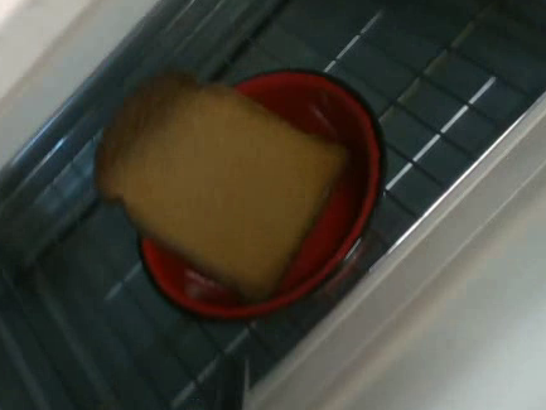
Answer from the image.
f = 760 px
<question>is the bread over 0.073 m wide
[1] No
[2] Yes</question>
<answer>2</answer>
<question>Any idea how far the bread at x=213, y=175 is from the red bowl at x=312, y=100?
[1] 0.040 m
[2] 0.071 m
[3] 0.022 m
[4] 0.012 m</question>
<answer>2</answer>
